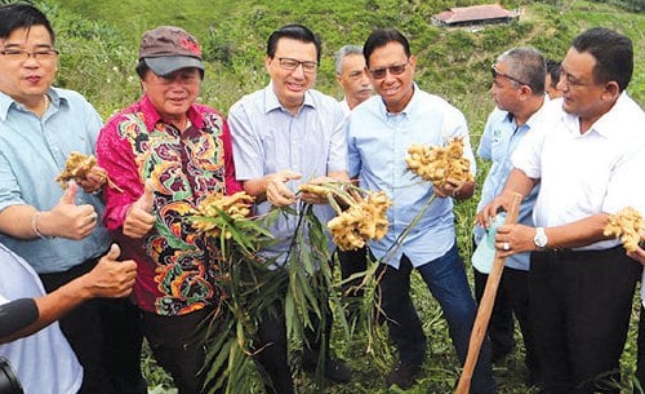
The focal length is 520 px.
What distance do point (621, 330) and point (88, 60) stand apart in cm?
1082

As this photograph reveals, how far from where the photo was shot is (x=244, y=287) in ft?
8.67

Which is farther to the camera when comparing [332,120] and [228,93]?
[228,93]

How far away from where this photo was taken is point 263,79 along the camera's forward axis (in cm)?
1173

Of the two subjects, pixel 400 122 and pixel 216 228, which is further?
pixel 400 122

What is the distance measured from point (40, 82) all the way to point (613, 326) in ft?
10.4

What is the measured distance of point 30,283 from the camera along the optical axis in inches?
92.6

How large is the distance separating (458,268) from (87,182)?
6.62 ft

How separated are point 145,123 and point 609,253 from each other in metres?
2.41

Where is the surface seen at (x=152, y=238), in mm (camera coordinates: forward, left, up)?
(2633, 799, -199)

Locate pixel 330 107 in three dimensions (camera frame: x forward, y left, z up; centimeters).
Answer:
(325, -7, 55)

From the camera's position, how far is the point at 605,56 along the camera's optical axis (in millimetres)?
2322

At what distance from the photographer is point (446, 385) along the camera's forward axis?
3.33 m

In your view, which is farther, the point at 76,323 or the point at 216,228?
the point at 76,323

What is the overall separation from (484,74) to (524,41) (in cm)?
711

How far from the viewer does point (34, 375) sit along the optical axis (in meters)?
2.29

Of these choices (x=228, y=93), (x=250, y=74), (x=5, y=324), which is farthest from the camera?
(x=250, y=74)

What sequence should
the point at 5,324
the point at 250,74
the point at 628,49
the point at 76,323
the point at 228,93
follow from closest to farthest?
1. the point at 5,324
2. the point at 628,49
3. the point at 76,323
4. the point at 228,93
5. the point at 250,74

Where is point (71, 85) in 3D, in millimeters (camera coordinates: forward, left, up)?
(9660, 4281, 1934)

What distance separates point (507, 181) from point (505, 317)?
118cm

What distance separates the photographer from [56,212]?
2.32m

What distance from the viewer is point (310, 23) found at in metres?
43.3

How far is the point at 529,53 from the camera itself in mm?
3229
